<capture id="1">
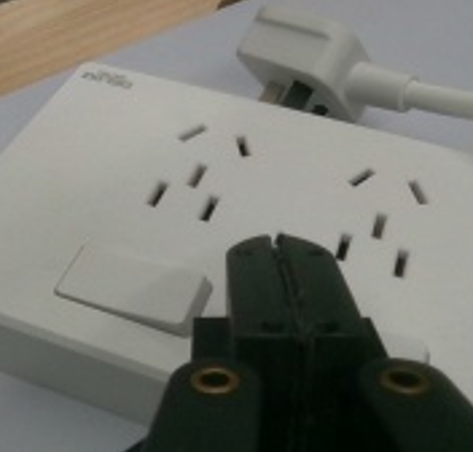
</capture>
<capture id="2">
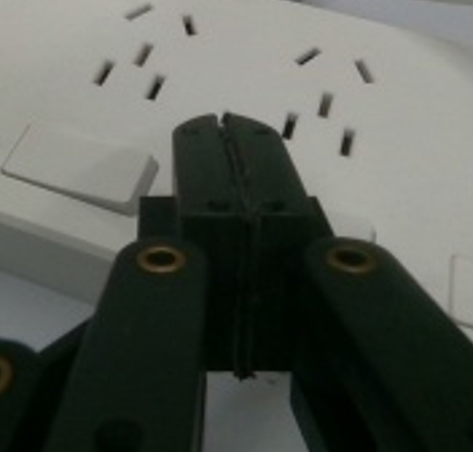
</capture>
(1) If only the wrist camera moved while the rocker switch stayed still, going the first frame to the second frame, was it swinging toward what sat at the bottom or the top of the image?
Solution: The bottom
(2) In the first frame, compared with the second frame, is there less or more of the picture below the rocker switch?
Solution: Less
